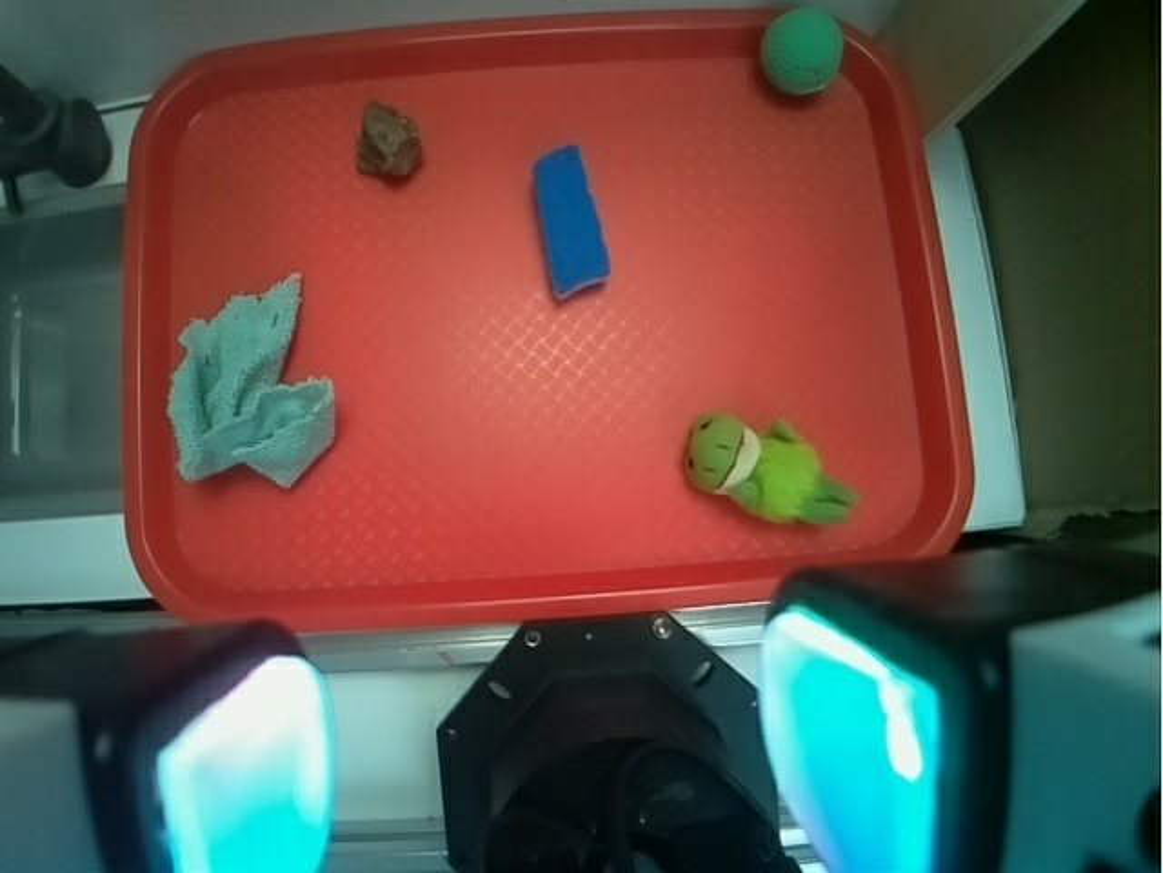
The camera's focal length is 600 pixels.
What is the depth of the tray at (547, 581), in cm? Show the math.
Physical size ~ 40.8 cm
Opposite edges: (126, 344), (948, 293)
Size in the image = sqrt((948 - 126)**2 + (344 - 293)**2) = 824 px
Distance from the camera = focal length * physical size / size in the image = 600 * 40.8 / 824 = 29.7 cm
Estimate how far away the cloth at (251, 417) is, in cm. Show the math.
Physical size ~ 8.5 cm
Opposite edges: (220, 312), (271, 481)
Size in the image = sqrt((271 - 220)**2 + (481 - 312)**2) = 177 px
Distance from the camera = focal length * physical size / size in the image = 600 * 8.5 / 177 = 28.8 cm
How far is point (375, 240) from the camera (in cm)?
29.9
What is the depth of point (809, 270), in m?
0.304
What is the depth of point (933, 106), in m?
0.292
